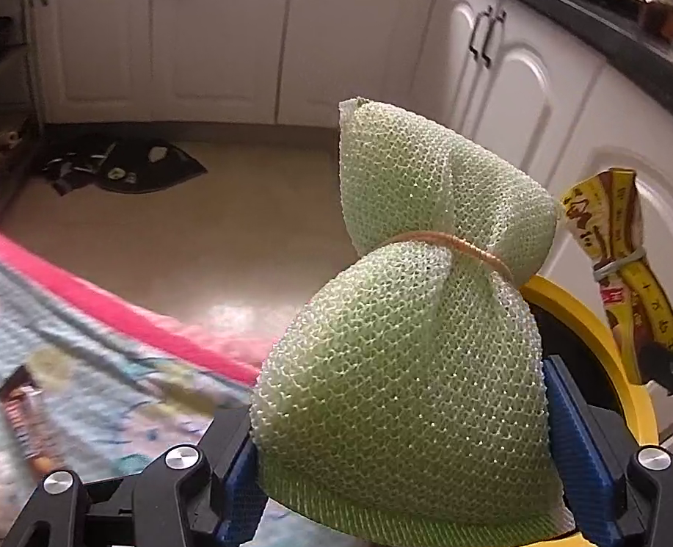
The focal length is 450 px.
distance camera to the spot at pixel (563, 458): 84 millimetres
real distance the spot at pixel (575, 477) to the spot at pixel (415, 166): 87 millimetres
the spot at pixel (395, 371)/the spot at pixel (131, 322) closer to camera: The spot at pixel (395, 371)
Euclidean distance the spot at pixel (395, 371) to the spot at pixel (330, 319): 17 millimetres
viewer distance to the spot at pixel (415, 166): 118 millimetres
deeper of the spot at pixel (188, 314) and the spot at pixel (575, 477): The spot at pixel (188, 314)
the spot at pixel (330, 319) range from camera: 91 millimetres
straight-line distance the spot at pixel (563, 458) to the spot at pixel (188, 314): 973 millimetres
